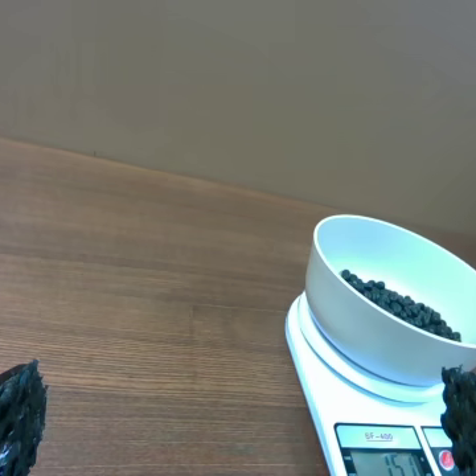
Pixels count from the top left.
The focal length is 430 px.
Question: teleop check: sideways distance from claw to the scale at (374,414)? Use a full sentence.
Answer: I need to move sideways to line up with the scale at (374,414), and the move is 8.7 cm right.

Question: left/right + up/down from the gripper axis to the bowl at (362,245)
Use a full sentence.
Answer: The sideways and vertical offset from the gripper's axis to the bowl at (362,245) is 10.3 cm right and 11.3 cm down.

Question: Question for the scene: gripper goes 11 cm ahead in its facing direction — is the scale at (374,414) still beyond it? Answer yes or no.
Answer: yes

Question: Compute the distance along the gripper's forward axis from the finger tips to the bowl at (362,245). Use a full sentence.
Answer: For the fingertips to be even with the bowl at (362,245), the arm must advance 29.4 cm.

